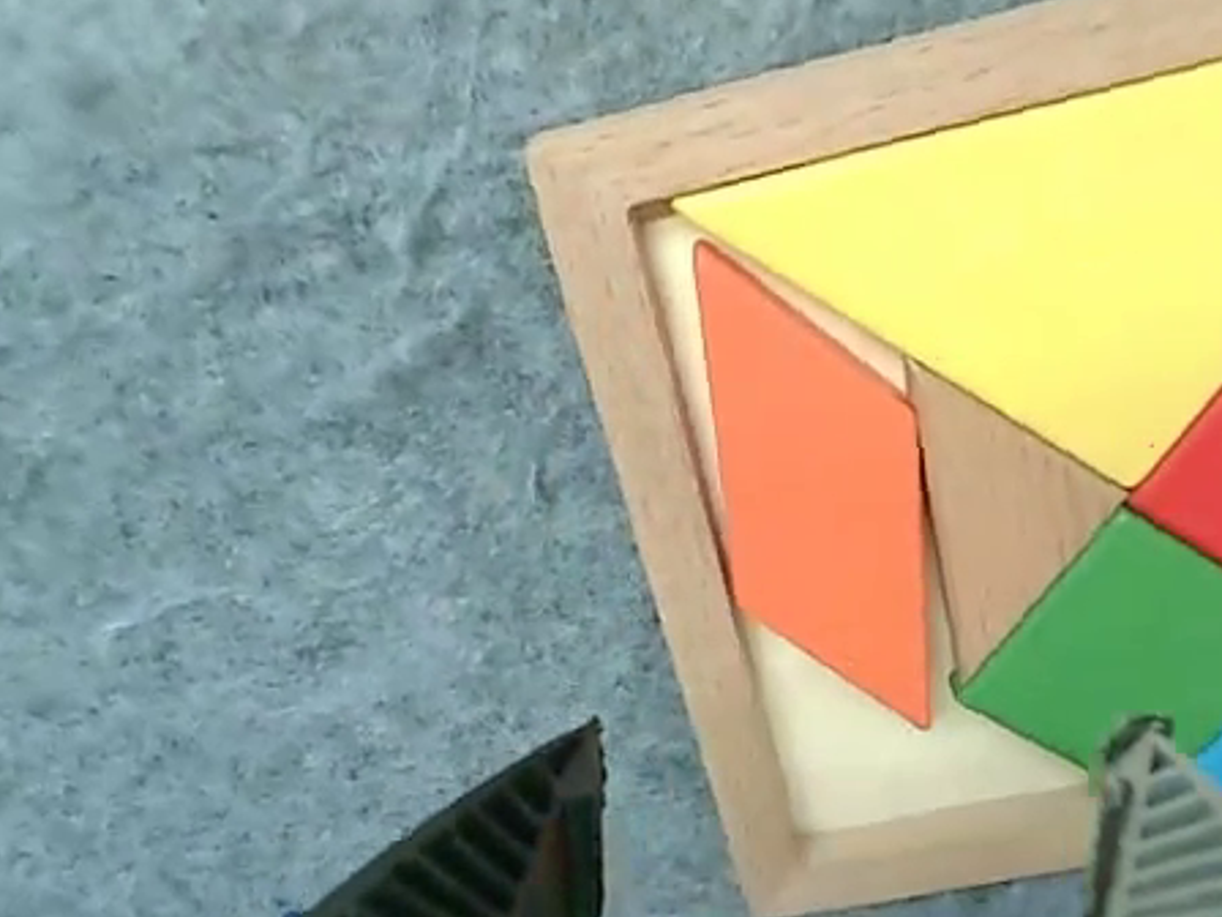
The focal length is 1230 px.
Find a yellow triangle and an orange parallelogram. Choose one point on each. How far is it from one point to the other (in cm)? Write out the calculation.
Yellow triangle: pixel (1111, 222), depth ≈ 14.0 cm
Orange parallelogram: pixel (816, 484), depth ≈ 15.7 cm
Gap across the image ≈ 4.2 cm
Depth gap = 15.7 − 14.0 = 1.7 cm
Distance = √(gap across the image² + depth gap²) = √(4.2² + 1.7²) = 4.5 cm
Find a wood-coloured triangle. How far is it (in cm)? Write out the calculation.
Location: (1002, 511)
Edges: (935, 523), (1126, 491)
Apparent span = √((1126 − 935)² + (523 − 491)²) = 194 px
Physical span ≈ 2.4 cm
Depth = focal length × physical span ÷ apparent span = 1230 × 2.4 ÷ 194 = 15.2 cm
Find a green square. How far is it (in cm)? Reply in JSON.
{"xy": [1138, 637], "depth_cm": 16.4}
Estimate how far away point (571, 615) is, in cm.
17.6
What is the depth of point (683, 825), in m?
0.193
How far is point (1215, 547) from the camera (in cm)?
15.8
